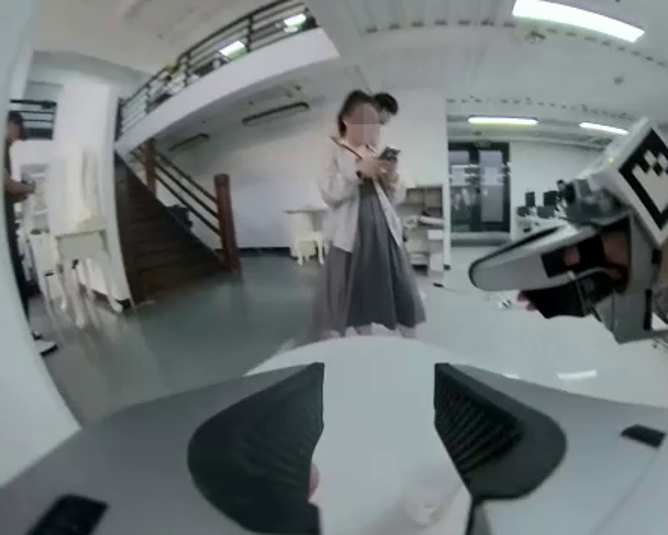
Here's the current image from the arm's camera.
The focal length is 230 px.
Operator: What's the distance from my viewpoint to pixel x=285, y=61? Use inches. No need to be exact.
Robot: Maybe 84in.
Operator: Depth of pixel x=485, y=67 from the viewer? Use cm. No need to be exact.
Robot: 208cm or so.
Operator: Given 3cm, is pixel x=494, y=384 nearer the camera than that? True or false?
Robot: false
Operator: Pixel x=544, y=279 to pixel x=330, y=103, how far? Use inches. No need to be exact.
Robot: Roughly 160in in a straight line.
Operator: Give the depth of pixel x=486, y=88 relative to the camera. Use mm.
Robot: Its depth is about 2634mm.
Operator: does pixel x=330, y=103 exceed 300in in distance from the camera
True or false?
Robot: false
